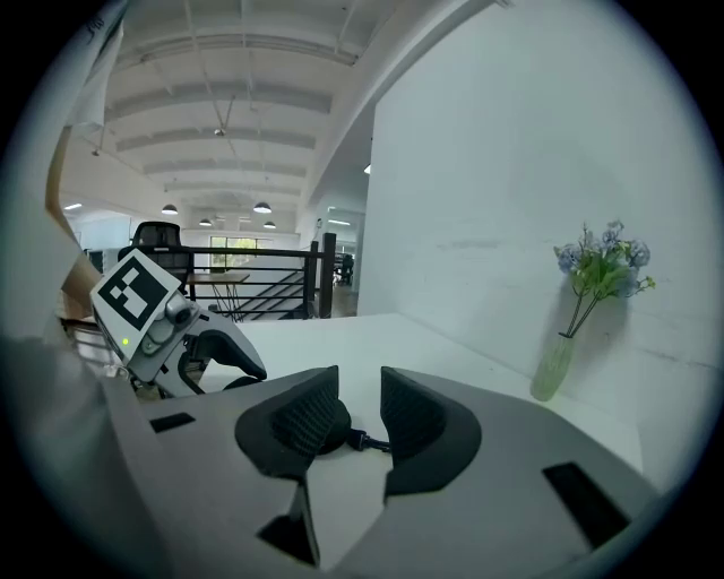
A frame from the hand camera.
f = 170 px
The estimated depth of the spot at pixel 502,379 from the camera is 27.4 cm.
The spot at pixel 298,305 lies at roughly 246.9 cm from the camera.
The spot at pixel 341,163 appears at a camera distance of 187.2 cm.
